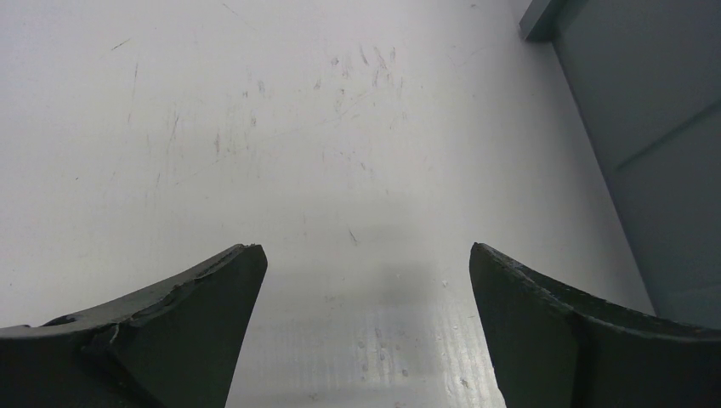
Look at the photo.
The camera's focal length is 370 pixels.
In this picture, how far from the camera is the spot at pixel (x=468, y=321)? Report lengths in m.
0.206 m
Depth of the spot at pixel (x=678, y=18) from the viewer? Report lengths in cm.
17.7 cm
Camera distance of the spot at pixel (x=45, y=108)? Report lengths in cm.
23.5 cm
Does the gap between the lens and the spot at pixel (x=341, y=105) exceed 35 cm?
No
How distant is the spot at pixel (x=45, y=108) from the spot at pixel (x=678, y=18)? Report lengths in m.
0.364 m
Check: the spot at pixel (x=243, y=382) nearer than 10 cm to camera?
No
